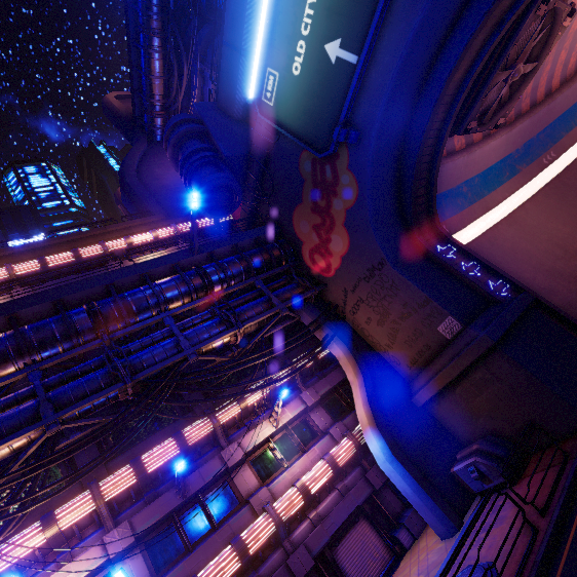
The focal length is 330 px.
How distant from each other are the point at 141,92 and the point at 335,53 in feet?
111

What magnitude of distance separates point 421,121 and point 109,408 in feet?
62.2

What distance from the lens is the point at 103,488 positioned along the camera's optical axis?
12.5 m

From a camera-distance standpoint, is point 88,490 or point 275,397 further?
point 275,397

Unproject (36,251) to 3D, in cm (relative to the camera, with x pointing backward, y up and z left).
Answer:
(-2193, 261, 1751)

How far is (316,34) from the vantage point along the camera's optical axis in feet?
42.1

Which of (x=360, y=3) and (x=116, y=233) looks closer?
(x=360, y=3)

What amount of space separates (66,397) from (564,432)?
1703 centimetres

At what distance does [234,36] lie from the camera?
19.0 meters

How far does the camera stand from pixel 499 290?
50.8 ft

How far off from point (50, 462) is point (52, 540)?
3830 millimetres

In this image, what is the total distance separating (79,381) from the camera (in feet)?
38.7

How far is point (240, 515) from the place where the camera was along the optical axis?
13.6m

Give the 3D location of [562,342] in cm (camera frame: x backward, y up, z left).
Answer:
(-1328, -207, -1055)

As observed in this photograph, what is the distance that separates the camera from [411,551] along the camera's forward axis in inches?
553

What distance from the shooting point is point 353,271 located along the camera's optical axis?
1657 cm

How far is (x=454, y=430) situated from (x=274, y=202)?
14.5 metres

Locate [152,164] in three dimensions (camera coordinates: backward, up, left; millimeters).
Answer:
(-35940, 13954, 15380)

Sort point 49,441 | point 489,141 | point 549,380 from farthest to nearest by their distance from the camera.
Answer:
1. point 489,141
2. point 549,380
3. point 49,441

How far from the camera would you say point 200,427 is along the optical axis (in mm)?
14966

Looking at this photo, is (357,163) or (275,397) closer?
(357,163)

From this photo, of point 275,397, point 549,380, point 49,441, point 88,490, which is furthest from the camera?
point 275,397

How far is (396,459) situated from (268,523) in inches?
223
